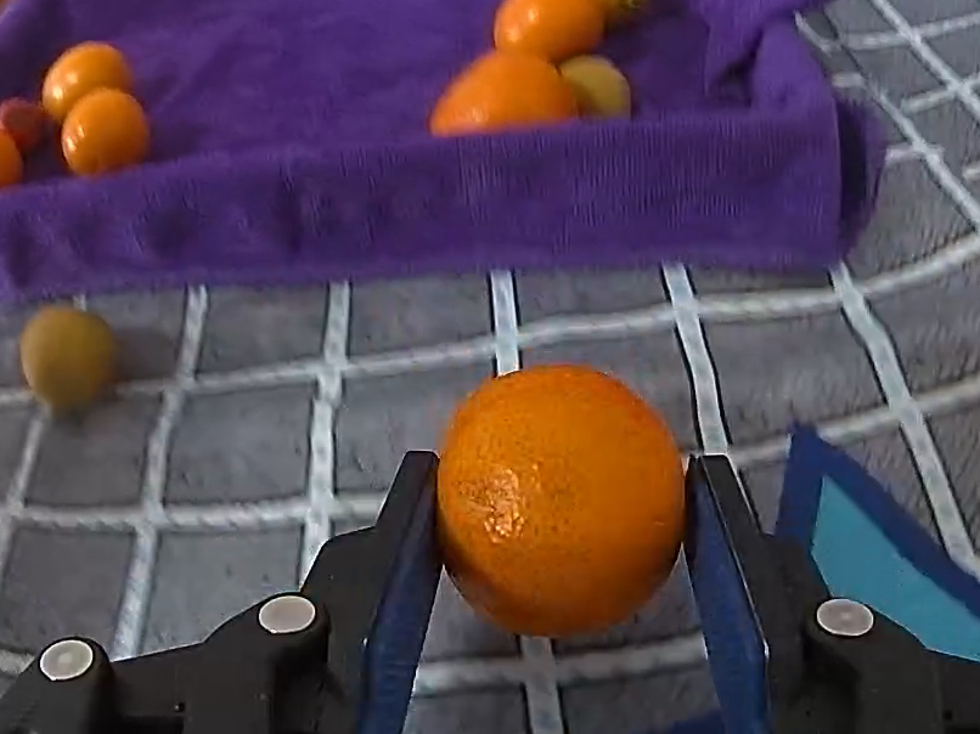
In the depth comparison of the orange at pixel column 562, row 490 and the purple towel-lined tray, the closer one is the orange.
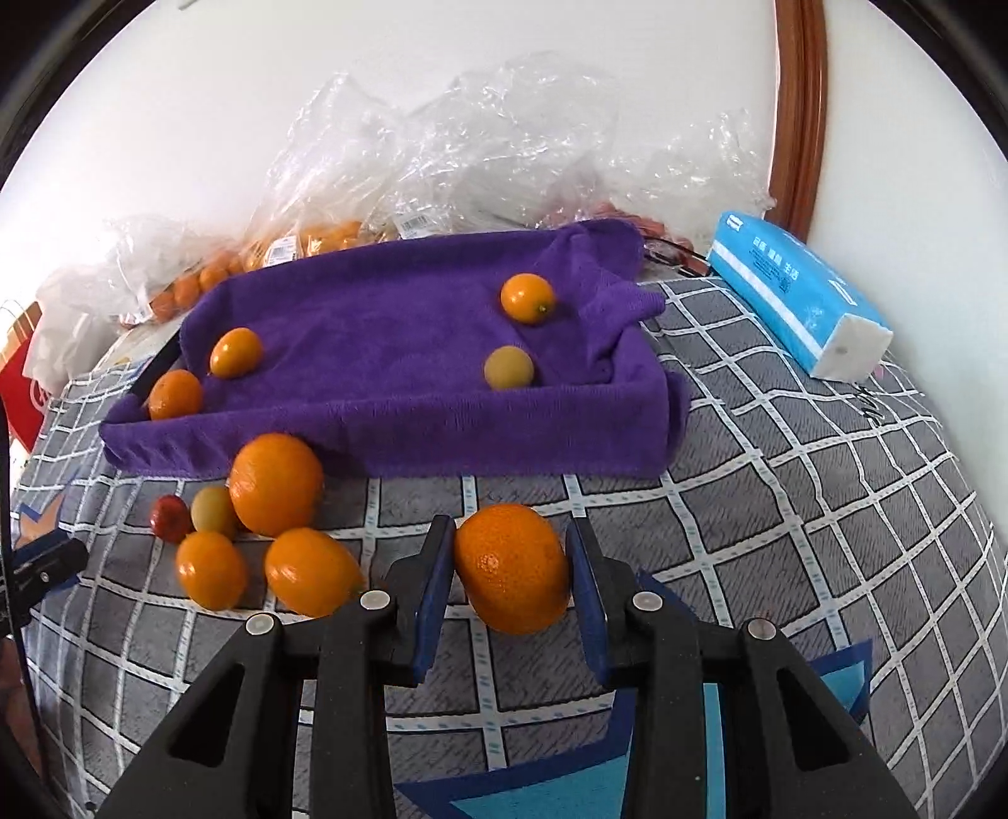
In the depth comparison of the orange at pixel column 509, row 555 and the blue tissue pack, the closer one is the orange.
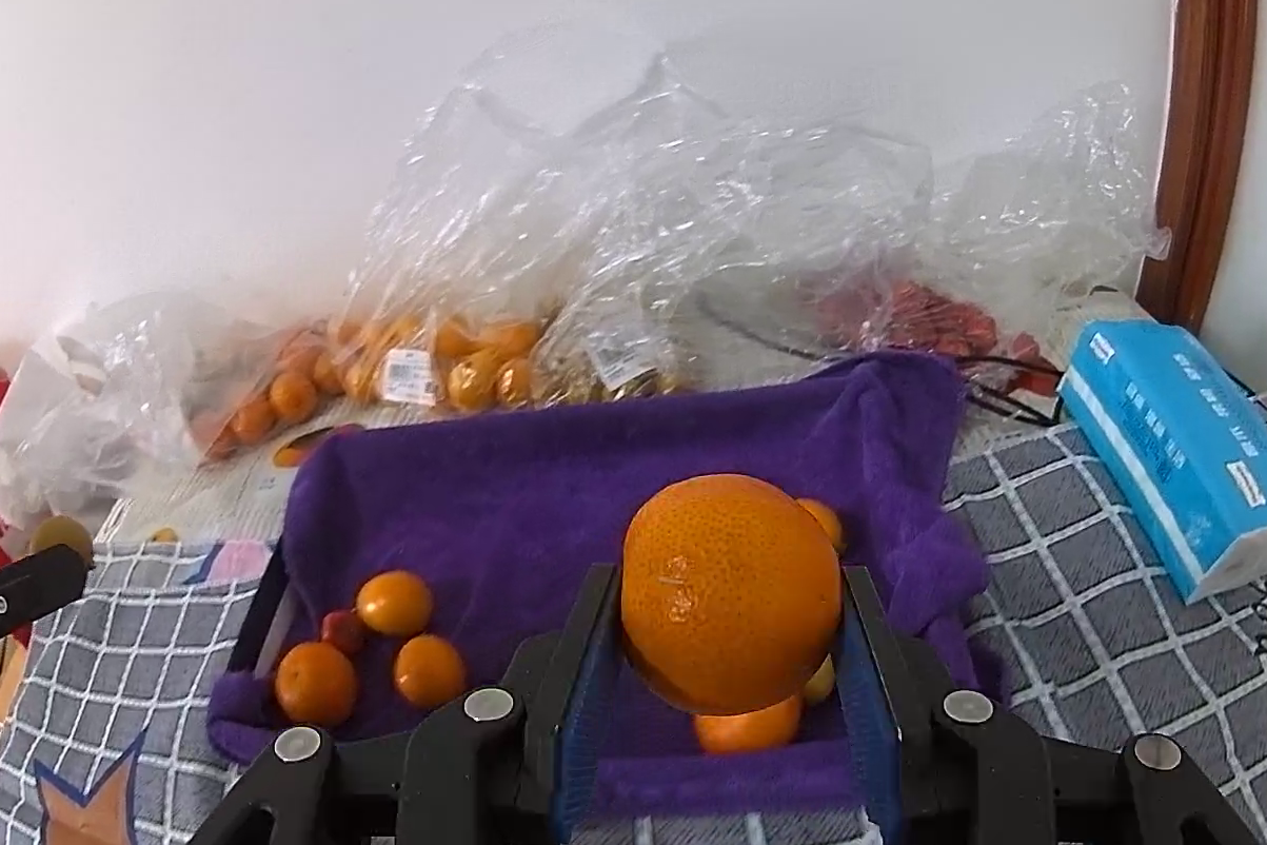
In the depth comparison of the blue tissue pack and the orange at pixel column 730, row 573, the closer one is the orange.
